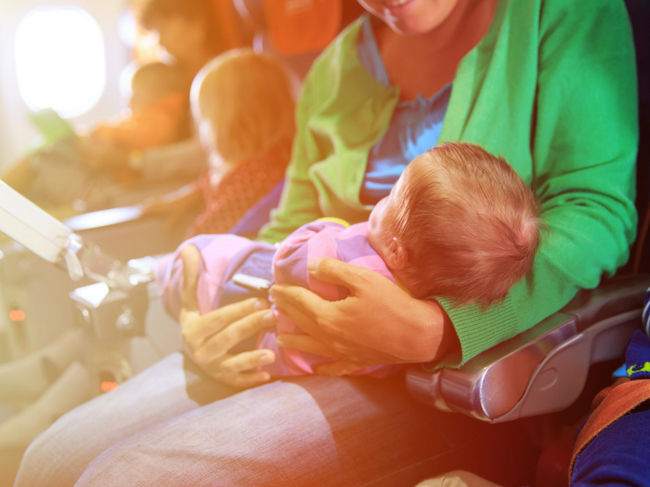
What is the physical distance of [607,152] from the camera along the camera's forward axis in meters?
0.57

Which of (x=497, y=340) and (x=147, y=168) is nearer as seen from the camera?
(x=497, y=340)

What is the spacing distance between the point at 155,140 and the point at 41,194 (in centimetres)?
54

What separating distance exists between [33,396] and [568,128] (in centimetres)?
73

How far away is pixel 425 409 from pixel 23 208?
49 cm

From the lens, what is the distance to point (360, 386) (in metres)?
0.61

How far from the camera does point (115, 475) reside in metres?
0.51

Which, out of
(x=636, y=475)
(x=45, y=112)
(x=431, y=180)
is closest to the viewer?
(x=636, y=475)

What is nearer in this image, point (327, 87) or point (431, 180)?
point (431, 180)

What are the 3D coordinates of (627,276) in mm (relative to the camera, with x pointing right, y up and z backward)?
(383, -41, -660)

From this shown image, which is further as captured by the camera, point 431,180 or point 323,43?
point 323,43

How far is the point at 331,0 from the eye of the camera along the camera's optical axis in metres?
0.87

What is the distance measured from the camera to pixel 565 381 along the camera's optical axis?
57cm

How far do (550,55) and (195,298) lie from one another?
510mm

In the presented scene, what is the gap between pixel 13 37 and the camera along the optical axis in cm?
219

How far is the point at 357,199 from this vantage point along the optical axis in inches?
26.8

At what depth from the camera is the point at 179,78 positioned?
166 centimetres

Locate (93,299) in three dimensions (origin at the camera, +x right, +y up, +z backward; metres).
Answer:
(-0.28, -0.07, -0.63)

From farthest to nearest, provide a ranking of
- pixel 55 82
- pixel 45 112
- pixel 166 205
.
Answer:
pixel 55 82 → pixel 45 112 → pixel 166 205

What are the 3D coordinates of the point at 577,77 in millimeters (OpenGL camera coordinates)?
(275, 181, -567)

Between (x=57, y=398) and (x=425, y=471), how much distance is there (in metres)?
0.47

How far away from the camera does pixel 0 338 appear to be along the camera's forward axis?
79 cm

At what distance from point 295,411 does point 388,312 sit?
158 mm
